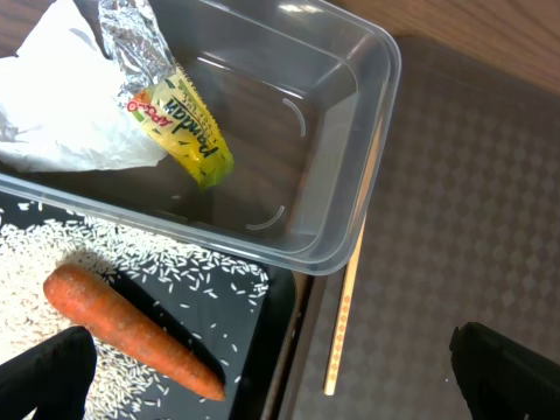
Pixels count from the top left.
In terms of distance to the camera, which is greater: the spot at <440, 36> or the spot at <211, 312>?
[A] the spot at <211, 312> [B] the spot at <440, 36>
B
The spot at <116, 33> vs the spot at <510, 145>, which is nearer the lens?
[A] the spot at <510, 145> [B] the spot at <116, 33>
B
what depth is the spot at <22, 54> at
[A] 11 centimeters [B] 5 centimeters [C] 23 centimeters [D] 50 centimeters
C
